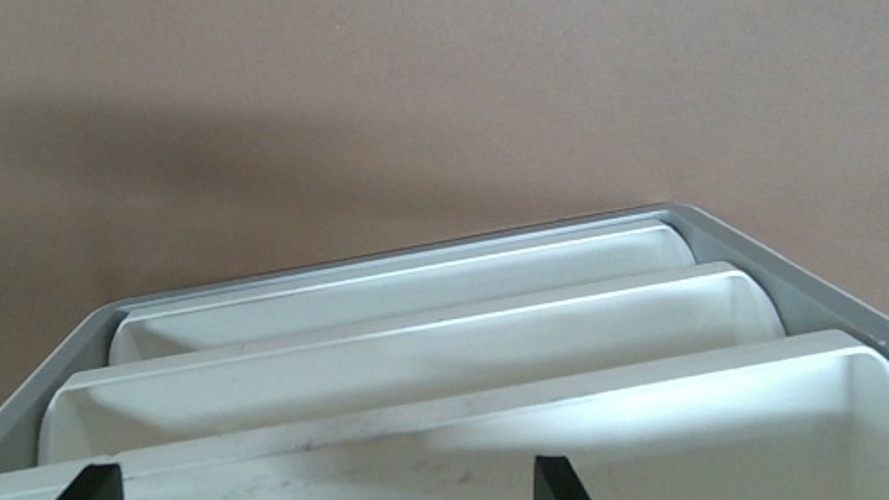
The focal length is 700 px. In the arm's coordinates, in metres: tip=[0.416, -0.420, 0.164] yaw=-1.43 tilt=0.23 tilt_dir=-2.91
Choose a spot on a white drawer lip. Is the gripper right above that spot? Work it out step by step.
White drawer lip: at (389, 427)
Going straight down, the gripper lands at: (335, 426)
Gap right in the picture ≈ 0.014 m
Gap up in the picture ≈ -0.001 m
Picture right, in the arm's axes = (cos(yaw), sin(yaw)) = (cos(-1.43), sin(-1.43)) = (0.140, -0.990)
Picture up, in the arm's axes = (-sin(yaw), cos(yaw)) = (0.990, 0.140)
Move = gap right × picture right + gap up × picture up = 0.014 × (0.140, -0.990) + (-0.001) × (0.990, 0.140) = (0.001, -0.014) m
Goal = tip + move = (0.416, -0.420) + (0.001, -0.014) = (0.417, -0.434) m
Distance to move = √(0.001² + (-0.014)²) = 0.014 m
Lined up (within 0.02 m)? 0.014 < 0.02, so yes
